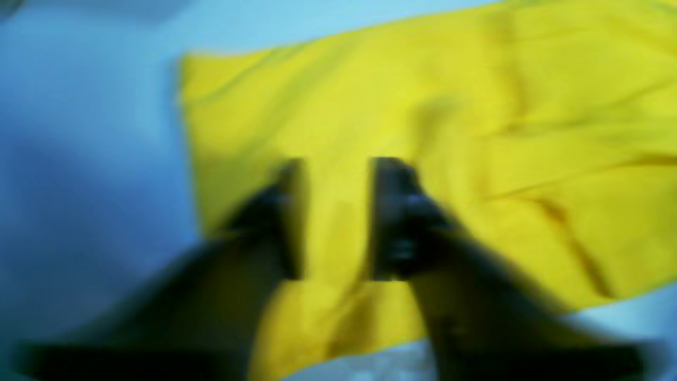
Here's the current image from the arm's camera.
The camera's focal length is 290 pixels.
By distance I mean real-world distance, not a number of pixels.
The spot at pixel x=129, y=207 and the spot at pixel x=306, y=38 are one hundred eighty-one millimetres apart.
In this image, the depth of the spot at pixel x=306, y=38 is roughly two hundred eleven millimetres.
The 3D distance between the spot at pixel x=117, y=290 and the spot at pixel x=33, y=278 comes to seventy-three millimetres.
Relative to the camera, the spot at pixel x=35, y=278 sits at a depth of two hundred sixteen millimetres.
The Euclidean distance from the spot at pixel x=326, y=26 to the spot at pixel x=21, y=154 measures two hundred fifty-eight millimetres.
The distance between the lens and the spot at pixel x=21, y=154 is two hundred twenty millimetres.
